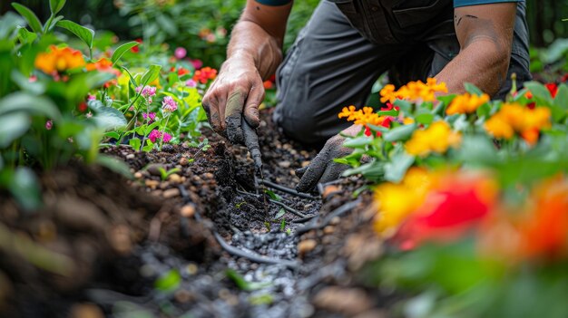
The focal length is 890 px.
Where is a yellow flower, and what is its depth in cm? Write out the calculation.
Pixel: (400, 199)
Opposite edges: (375, 229), (426, 170)
Size in the image = √((426 - 375)² + (229 - 170)²) = 78 px
Real size ≈ 5.9 cm
Depth = focal length · real size / size in the image = 890 · 5.9 / 78 = 67.3 cm
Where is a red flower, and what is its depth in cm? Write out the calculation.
Pixel: (449, 211)
Opposite edges: (400, 243), (492, 182)
Size in the image = √((492 - 400)² + (243 - 182)²) = 110 px
Real size ≈ 7.6 cm
Depth = focal length · real size / size in the image = 890 · 7.6 / 110 = 61.5 cm
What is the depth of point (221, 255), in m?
0.84
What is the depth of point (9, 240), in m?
0.65
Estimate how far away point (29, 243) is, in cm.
65.3
